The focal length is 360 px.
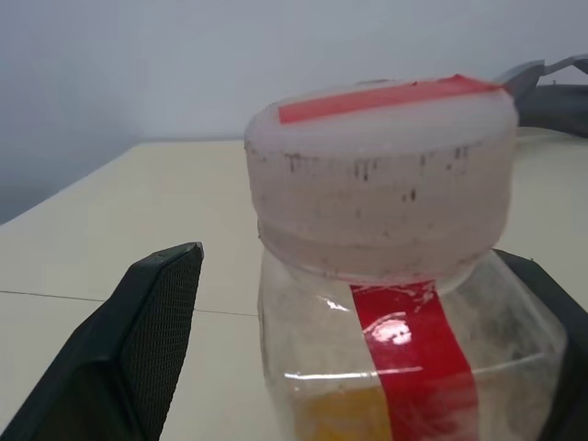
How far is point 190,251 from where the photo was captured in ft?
0.295

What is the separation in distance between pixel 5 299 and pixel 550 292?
1.286 ft

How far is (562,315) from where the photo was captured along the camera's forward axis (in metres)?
0.063

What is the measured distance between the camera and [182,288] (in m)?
0.081

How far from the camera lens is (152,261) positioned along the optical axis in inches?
3.12

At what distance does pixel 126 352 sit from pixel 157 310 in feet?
0.034

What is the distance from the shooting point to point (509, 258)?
0.231 ft

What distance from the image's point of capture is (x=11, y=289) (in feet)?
1.062

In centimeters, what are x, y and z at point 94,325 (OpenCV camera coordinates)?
(-3.5, 1.8, 6.2)

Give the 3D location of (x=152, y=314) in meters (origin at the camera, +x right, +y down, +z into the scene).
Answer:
(-0.027, 0.017, 0.067)

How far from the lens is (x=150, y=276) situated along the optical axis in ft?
0.232

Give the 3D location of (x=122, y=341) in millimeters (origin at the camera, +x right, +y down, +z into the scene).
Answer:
(-29, 20, 59)

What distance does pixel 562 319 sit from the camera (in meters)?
0.063

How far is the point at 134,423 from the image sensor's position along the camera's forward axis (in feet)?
0.205
